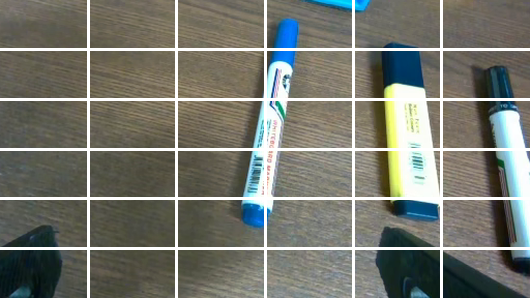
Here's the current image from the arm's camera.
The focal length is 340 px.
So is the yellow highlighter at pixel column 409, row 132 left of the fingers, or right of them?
Right
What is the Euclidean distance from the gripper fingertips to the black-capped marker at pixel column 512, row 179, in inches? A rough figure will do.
8 inches
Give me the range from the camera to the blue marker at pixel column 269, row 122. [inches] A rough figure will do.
8 inches
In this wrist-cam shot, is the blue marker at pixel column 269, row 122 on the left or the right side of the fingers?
Right
